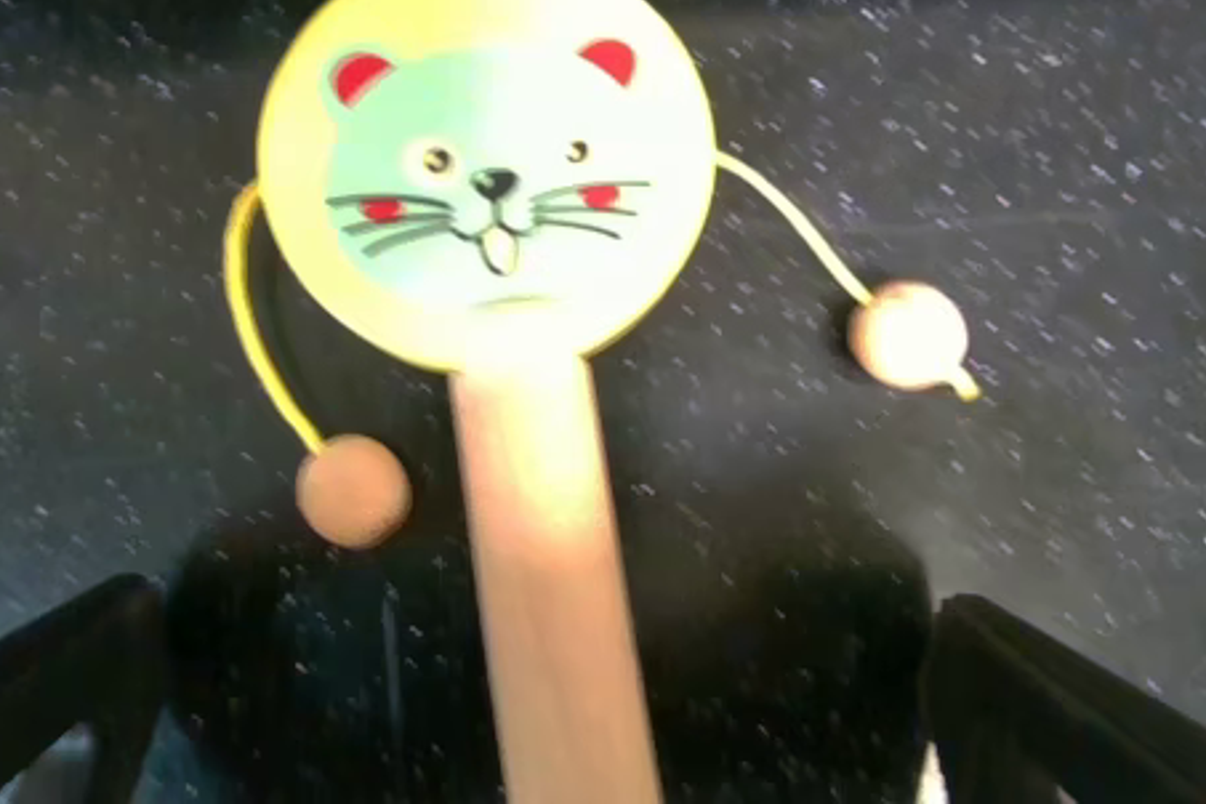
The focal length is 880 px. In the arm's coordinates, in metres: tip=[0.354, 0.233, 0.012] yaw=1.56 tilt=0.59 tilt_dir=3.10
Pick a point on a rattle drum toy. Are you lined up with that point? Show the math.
Rattle drum toy: at (488, 161)
Spot straight below the gripper: (549, 600)
Error right in the picture ≈ -0.008 m
Error up in the picture ≈ 0.047 m
Picture right, in the arm's axes = (cos(yaw), sin(yaw)) = (cos(1.56), sin(1.56)) = (0.011, 1.000)
Picture up, in the arm's axes = (-sin(yaw), cos(yaw)) = (-1.000, 0.011)
Move = error right × picture right + error up × picture up = -0.008 × (0.011, 1.000) + 0.047 × (-1.000, 0.011) = (-0.047, -0.007) m
Target = tip + move = (0.354, 0.233) + (-0.047, -0.007) = (0.307, 0.226) m
Length of the move = √((-0.047)² + (-0.007)²) = 0.048 m
Lined up (within 0.02 m)? 0.048 ≥ 0.02, so no
